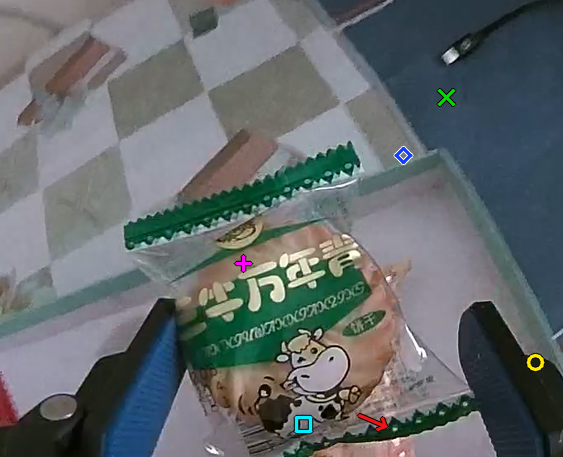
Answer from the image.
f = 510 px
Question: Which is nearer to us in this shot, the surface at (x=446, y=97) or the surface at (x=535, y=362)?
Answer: The surface at (x=535, y=362)

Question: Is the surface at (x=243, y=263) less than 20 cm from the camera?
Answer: Yes

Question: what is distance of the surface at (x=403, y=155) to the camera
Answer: About 25 cm

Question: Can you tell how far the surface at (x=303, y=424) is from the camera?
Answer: About 10 cm

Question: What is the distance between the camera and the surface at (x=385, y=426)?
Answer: About 11 cm

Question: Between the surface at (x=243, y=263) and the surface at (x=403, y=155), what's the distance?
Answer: About 16 cm

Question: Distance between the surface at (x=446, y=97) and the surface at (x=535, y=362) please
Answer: About 20 cm

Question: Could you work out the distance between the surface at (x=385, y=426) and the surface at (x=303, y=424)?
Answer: About 2 cm

